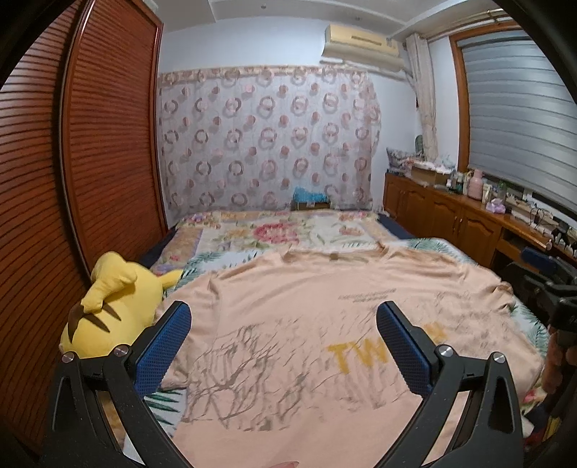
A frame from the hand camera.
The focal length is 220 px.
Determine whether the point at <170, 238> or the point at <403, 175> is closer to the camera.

The point at <170, 238> is nearer.

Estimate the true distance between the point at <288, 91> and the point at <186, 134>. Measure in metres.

It's about 1.03 m.

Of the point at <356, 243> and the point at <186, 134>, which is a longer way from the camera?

The point at <186, 134> is further.

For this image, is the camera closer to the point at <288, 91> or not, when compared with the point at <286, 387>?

no

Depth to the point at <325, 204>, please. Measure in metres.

Around 1.98 m.

